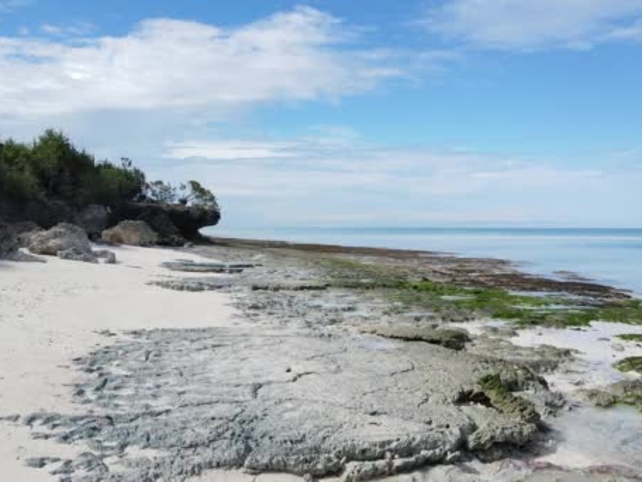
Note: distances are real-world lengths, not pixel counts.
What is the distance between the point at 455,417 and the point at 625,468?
5.43 feet

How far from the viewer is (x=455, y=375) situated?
8566 millimetres

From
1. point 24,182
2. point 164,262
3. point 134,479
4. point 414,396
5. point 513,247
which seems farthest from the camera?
point 513,247

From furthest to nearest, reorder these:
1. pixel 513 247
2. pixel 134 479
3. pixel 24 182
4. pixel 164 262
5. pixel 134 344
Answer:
pixel 513 247 > pixel 24 182 > pixel 164 262 > pixel 134 344 > pixel 134 479

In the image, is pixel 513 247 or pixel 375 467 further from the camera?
pixel 513 247

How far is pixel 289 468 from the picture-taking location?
571 cm

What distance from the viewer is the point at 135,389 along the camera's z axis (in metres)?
7.42

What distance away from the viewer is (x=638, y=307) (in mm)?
19254

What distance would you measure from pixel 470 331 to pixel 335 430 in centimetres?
763

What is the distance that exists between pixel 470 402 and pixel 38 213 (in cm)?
2882

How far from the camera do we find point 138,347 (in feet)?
31.3

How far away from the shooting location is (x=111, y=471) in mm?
5297

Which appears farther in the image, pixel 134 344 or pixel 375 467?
pixel 134 344

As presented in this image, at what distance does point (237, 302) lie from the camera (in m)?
15.3

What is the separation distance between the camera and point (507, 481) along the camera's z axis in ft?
19.2

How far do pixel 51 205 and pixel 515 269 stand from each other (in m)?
24.3

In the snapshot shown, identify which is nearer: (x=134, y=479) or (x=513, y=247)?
(x=134, y=479)

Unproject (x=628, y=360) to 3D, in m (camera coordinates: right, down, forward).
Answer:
(5.12, 1.98, 10.94)

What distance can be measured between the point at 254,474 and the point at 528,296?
16797mm

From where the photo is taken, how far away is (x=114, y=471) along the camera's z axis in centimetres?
530

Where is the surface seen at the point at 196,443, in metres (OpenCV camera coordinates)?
(-1.12, 1.82, 5.93)

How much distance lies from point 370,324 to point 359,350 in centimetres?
310

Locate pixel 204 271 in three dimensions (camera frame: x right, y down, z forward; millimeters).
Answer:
(-4157, 1085, 23507)
